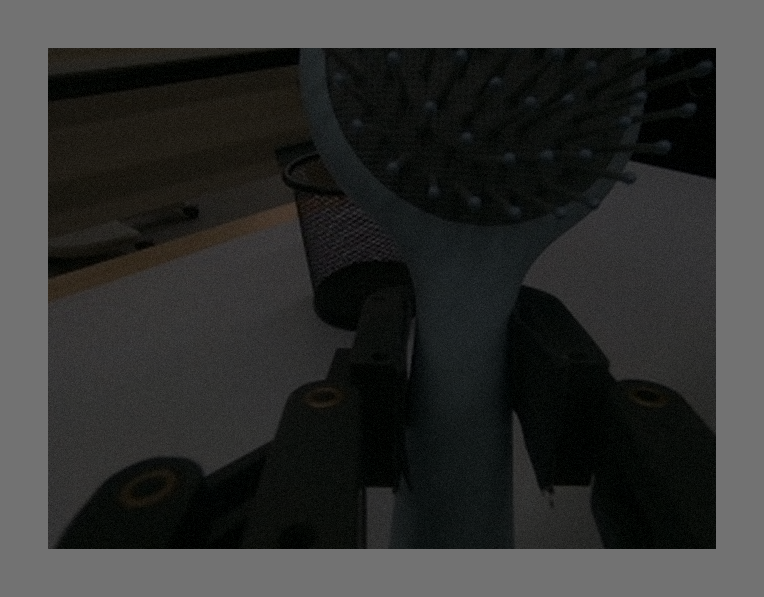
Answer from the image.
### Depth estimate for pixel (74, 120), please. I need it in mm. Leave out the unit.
1180

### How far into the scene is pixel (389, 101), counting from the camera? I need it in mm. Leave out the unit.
81

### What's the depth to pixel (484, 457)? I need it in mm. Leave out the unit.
92

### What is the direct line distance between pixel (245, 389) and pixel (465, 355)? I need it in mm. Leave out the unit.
207

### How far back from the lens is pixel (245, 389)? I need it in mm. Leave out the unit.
270

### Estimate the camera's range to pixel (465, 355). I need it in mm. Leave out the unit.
90

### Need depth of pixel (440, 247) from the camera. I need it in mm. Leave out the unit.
87

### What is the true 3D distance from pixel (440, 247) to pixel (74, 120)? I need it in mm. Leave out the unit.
1404

